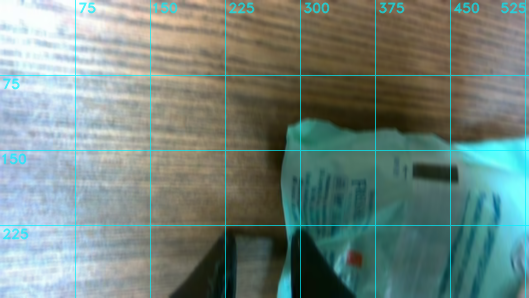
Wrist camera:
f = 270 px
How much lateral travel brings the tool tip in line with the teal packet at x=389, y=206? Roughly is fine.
43 millimeters right
